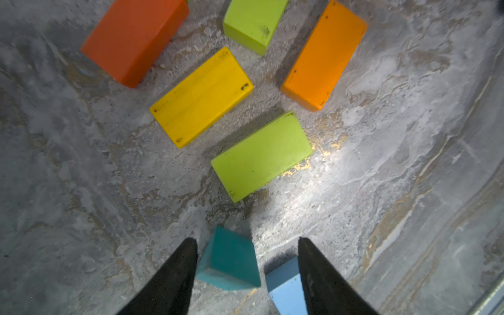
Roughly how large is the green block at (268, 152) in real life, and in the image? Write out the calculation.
True size ≈ 5.9 cm
Edge pixels: (222, 182), (303, 130)
Apparent size = √((303 − 222)² + (182 − 130)²) = 96 px
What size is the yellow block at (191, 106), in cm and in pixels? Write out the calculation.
True size ≈ 5.8 cm
Edge pixels: (164, 129), (240, 67)
Apparent size = √((240 − 164)² + (129 − 67)²) = 98 px
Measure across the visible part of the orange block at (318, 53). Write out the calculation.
True size ≈ 2.8 cm
Edge pixels: (304, 45), (344, 67)
Apparent size = √((344 − 304)² + (67 − 45)²) = 46 px
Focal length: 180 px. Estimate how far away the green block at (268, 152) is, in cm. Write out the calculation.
Distance from the camera = focal length × true size ÷ apparent size = 180 × 5.9 ÷ 96 = 11.1 cm
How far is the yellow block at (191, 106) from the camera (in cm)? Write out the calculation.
Distance from the camera = focal length × true size ÷ apparent size = 180 × 5.8 ÷ 98 = 10.7 cm
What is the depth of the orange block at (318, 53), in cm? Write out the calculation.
Distance from the camera = focal length × true size ÷ apparent size = 180 × 2.8 ÷ 46 = 11.0 cm
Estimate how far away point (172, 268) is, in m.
0.071
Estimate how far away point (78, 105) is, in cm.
11.6
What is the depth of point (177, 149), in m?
0.122
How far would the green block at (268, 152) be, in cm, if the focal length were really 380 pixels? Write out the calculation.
Distance from the camera = focal length × true size ÷ apparent size = 380 × 5.9 ÷ 96 = 23.4 cm
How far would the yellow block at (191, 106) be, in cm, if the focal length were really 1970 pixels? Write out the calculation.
Distance from the camera = focal length × true size ÷ apparent size = 1970 × 5.8 ÷ 98 = 116.6 cm
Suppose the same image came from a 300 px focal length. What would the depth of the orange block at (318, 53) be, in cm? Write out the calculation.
Distance from the camera = focal length × true size ÷ apparent size = 300 × 2.8 ÷ 46 = 18.3 cm
